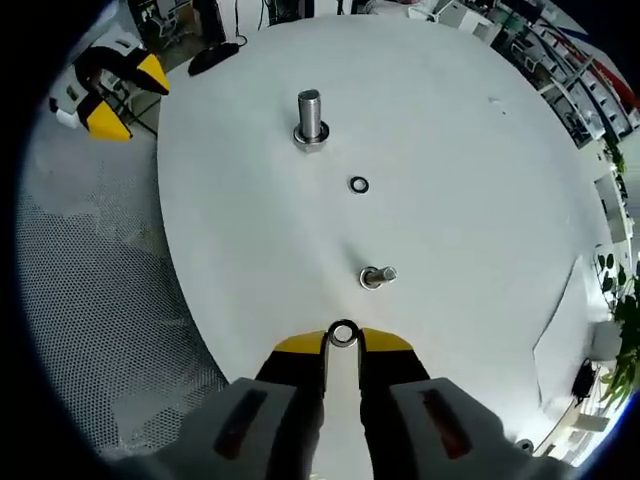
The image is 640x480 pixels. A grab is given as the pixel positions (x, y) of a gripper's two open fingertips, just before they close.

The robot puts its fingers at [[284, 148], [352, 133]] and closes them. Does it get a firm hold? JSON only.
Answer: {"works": false, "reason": "misses"}

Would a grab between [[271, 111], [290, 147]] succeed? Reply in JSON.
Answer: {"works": false, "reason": "misses"}

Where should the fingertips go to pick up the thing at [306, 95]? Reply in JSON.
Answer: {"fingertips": [[279, 129], [341, 117]]}

